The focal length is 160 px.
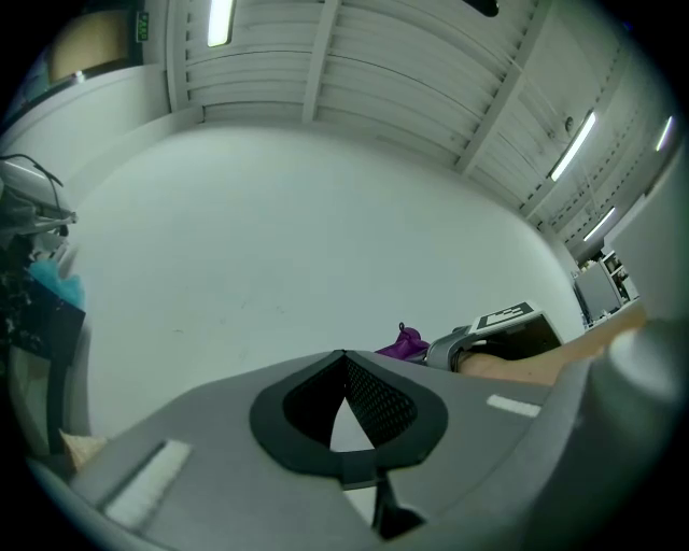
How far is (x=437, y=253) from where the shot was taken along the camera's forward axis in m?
0.520

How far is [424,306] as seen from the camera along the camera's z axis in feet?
1.280

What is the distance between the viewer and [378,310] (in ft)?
1.170

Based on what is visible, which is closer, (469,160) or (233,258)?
(233,258)

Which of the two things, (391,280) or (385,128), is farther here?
(385,128)

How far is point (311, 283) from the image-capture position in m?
0.356

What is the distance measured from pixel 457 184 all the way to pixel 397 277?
54.70 inches

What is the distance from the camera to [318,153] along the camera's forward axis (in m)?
0.781

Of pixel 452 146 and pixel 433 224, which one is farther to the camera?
pixel 452 146

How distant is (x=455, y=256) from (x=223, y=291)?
2.378 feet

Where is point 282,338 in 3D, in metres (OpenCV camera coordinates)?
(-0.116, 0.123, 0.282)

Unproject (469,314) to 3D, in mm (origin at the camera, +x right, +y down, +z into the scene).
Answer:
(375, 125, 410)

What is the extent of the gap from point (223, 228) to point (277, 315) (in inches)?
11.82

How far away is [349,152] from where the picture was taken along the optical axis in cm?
89.3

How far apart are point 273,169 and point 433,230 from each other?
0.712 m

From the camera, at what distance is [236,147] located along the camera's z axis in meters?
0.680

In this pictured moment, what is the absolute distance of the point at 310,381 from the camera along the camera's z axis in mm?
73
